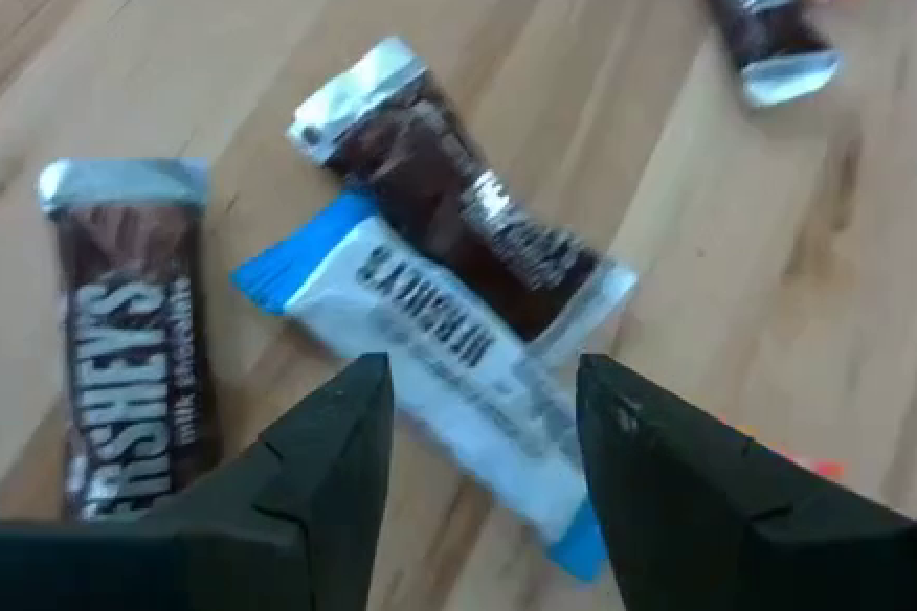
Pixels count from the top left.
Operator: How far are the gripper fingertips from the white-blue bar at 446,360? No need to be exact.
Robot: 3 cm
